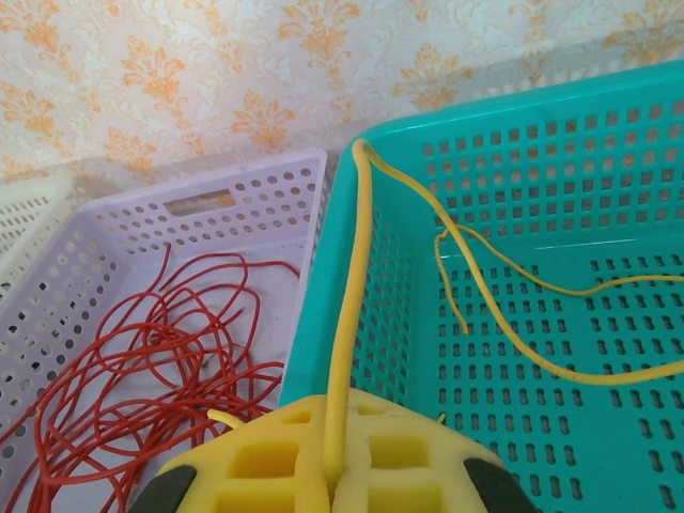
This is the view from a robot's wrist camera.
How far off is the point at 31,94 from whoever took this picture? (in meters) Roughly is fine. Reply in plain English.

The camera is 0.37 meters from the point at 31,94.

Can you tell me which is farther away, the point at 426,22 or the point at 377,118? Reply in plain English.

Farther: the point at 377,118

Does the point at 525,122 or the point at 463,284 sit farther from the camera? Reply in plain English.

I think the point at 463,284.

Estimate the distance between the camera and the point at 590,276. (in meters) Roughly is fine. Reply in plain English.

Somewhere near 0.27 meters.

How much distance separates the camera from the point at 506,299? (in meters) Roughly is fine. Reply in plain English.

It's roughly 0.28 meters from the lens.

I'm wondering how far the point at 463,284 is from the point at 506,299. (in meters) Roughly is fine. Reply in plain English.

Somewhere around 0.03 meters.

